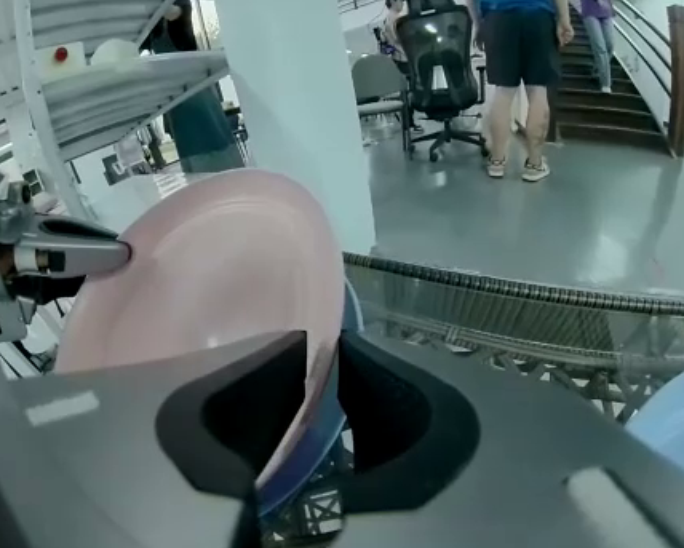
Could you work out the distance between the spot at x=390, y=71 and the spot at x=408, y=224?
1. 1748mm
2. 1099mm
2
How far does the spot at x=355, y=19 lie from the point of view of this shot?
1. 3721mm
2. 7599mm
1
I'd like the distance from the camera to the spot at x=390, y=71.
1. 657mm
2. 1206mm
2
